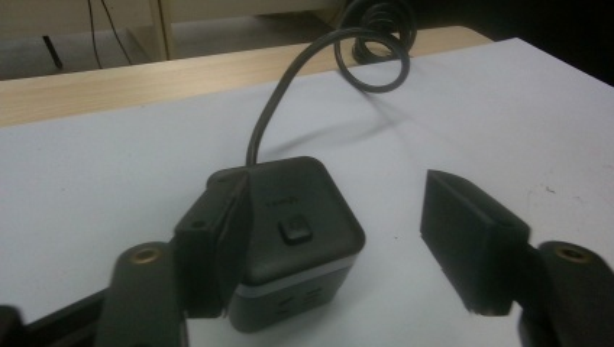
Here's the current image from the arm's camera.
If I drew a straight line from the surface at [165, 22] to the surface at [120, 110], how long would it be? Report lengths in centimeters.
119.9
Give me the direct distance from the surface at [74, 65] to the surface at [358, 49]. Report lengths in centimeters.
138.2
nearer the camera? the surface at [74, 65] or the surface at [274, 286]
surface at [274, 286]
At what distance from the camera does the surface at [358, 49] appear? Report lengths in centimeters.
40.6
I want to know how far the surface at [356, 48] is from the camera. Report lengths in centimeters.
40.9
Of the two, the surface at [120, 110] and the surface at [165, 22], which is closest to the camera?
surface at [120, 110]
